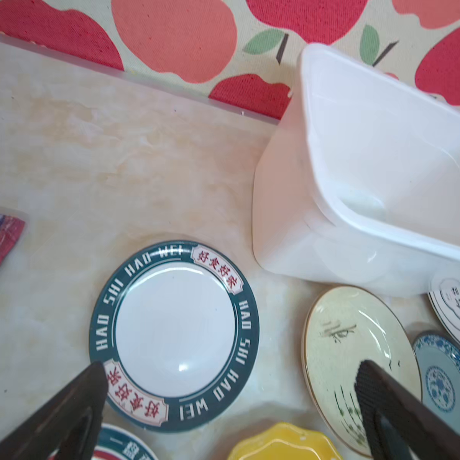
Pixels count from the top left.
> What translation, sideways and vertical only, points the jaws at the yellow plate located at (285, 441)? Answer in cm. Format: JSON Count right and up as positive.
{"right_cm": 5.4, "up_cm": -21.8}
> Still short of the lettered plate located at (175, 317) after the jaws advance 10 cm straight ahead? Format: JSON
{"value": true}
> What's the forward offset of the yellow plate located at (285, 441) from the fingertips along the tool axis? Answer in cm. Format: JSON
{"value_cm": 8.0}
